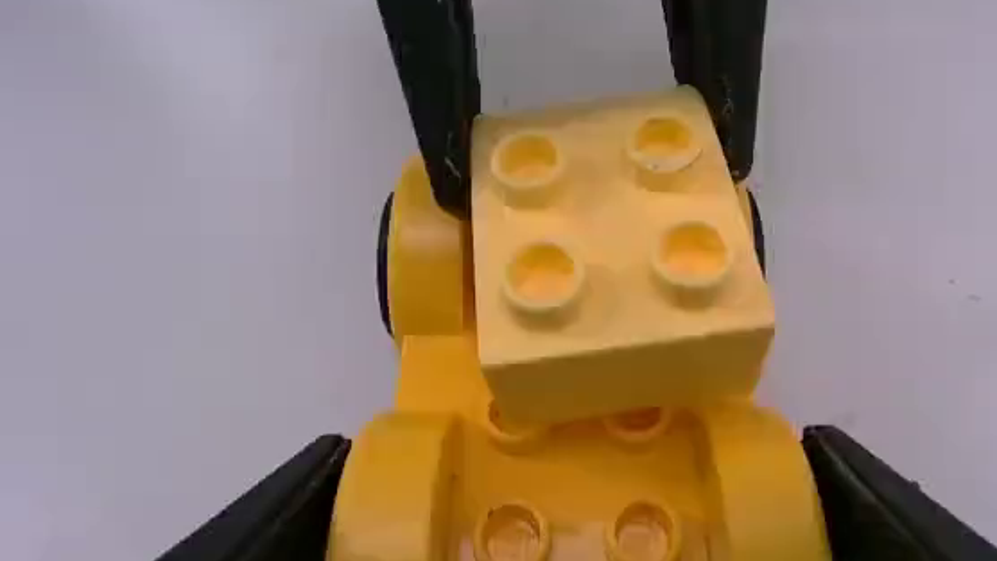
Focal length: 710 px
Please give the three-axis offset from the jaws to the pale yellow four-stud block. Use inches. My fingers reach the pale yellow four-stud block once I move 0.1 inches to the right, 1.4 inches up and 0.3 inches forward.
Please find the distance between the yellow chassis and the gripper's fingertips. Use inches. The Euclidean distance from the gripper fingertips to the yellow chassis is 0.3 inches.
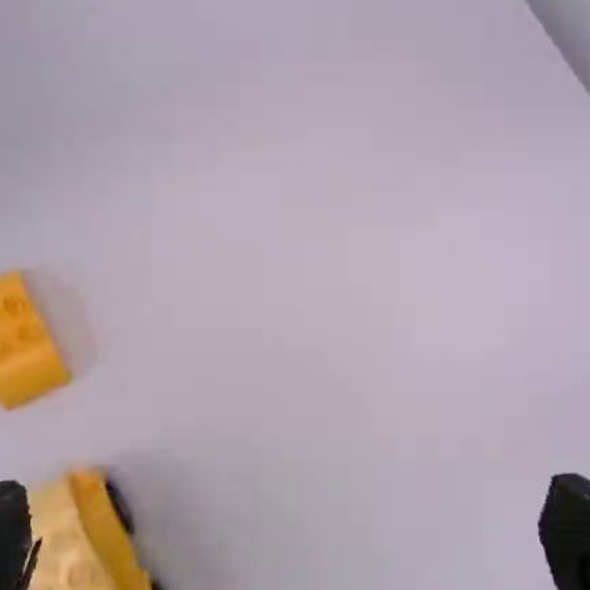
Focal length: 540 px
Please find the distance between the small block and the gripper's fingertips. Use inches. The Euclidean distance from the gripper fingertips to the small block is 7.6 inches.
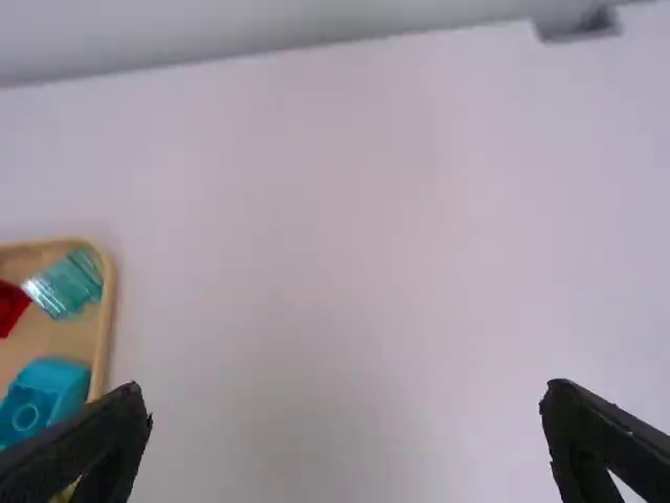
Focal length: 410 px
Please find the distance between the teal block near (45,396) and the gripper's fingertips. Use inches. The Euclidean distance from the gripper fingertips to the teal block near (45,396) is 8.1 inches.
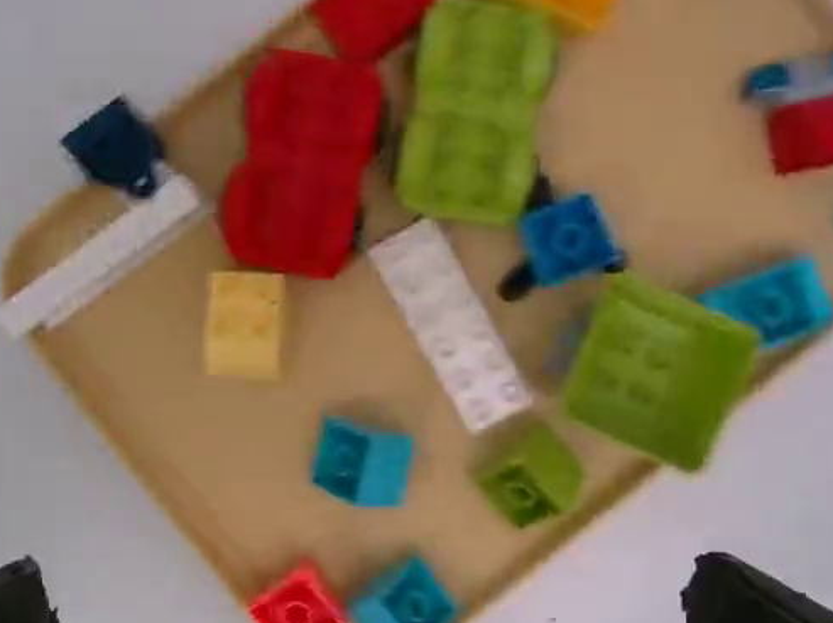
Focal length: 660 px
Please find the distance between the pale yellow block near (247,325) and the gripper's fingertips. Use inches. The Euclidean distance from the gripper fingertips to the pale yellow block near (247,325) is 8.1 inches.
